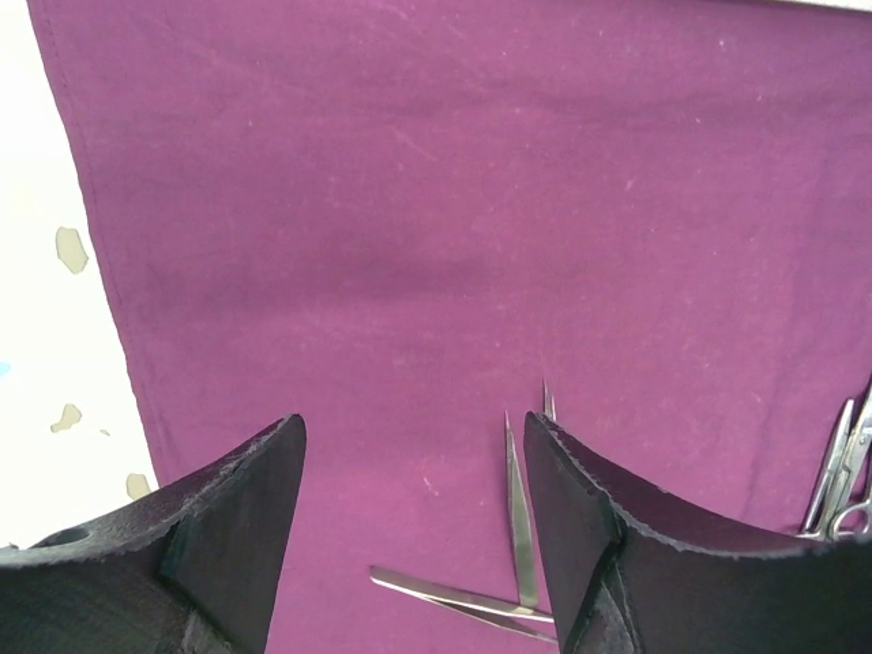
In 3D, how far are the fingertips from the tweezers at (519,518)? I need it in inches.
About 6.2 inches straight-line.
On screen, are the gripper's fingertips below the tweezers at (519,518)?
No.
